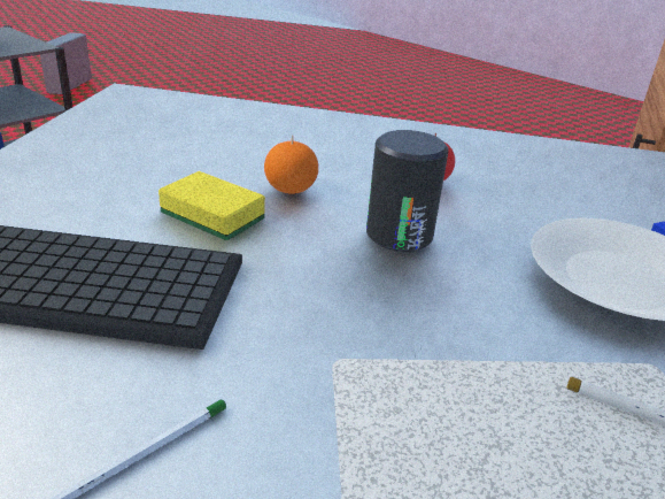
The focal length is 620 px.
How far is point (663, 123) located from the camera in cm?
114.3

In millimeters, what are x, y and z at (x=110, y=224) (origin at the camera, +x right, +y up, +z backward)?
(-238, 27, -659)

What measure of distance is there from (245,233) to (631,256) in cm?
41.5

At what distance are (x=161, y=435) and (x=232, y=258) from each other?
213mm

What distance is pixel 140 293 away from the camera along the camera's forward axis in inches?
20.93

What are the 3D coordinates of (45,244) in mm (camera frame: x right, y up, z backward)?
(-274, 5, -587)

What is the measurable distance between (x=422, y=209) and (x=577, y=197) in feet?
0.92

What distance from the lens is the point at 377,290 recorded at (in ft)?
1.93

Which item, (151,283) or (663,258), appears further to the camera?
(663,258)

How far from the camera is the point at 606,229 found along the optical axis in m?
0.69

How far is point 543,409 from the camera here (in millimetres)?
469

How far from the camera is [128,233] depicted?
64.5cm

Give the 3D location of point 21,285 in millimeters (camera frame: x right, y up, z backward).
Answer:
(-268, -31, -530)

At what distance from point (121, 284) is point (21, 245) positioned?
4.82 inches

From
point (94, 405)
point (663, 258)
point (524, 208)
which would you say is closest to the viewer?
point (94, 405)

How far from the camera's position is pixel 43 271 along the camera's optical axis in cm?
54.9

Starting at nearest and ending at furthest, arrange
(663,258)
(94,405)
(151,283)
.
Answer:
1. (94,405)
2. (151,283)
3. (663,258)

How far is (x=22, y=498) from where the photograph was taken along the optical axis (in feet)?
1.24

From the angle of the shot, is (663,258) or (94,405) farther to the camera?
(663,258)

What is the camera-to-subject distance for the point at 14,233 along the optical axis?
23.60 inches

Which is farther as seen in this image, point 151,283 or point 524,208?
point 524,208

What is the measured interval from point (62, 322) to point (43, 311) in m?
0.02

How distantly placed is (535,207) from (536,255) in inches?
6.22
